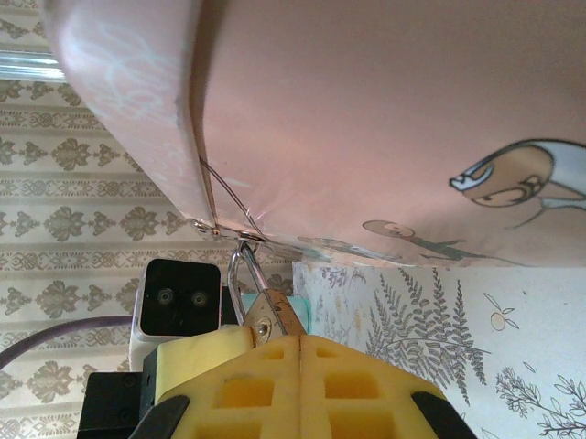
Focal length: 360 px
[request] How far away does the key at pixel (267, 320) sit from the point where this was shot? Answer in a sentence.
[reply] From the viewpoint of this photo, the key at pixel (267, 320) is 10.8cm away.
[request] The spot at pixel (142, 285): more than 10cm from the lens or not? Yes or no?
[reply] Yes.
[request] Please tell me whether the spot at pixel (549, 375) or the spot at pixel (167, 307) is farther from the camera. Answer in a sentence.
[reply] Comparing how far the spot at pixel (549, 375) and the spot at pixel (167, 307) are from the camera, the farther is the spot at pixel (167, 307).
